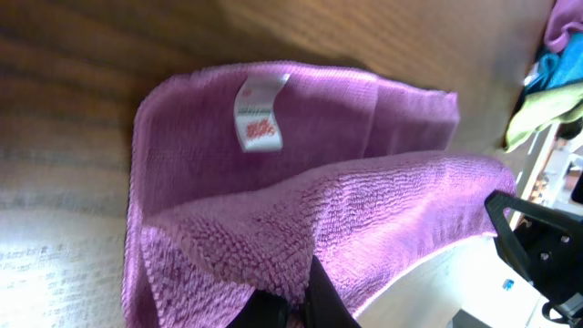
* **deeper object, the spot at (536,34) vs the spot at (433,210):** the spot at (536,34)
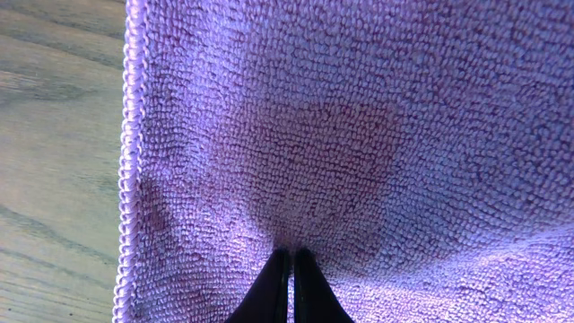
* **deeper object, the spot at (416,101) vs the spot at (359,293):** the spot at (359,293)
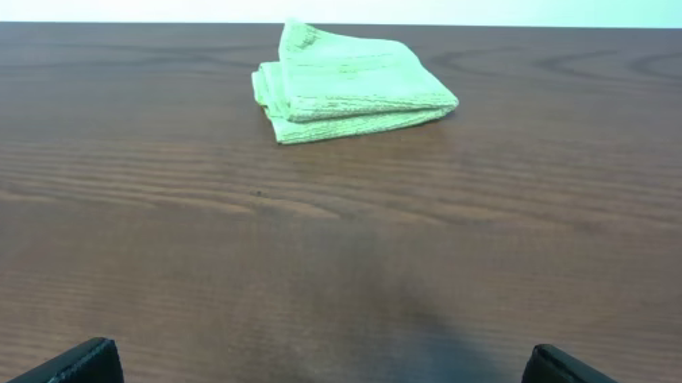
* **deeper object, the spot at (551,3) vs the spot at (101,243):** the spot at (551,3)
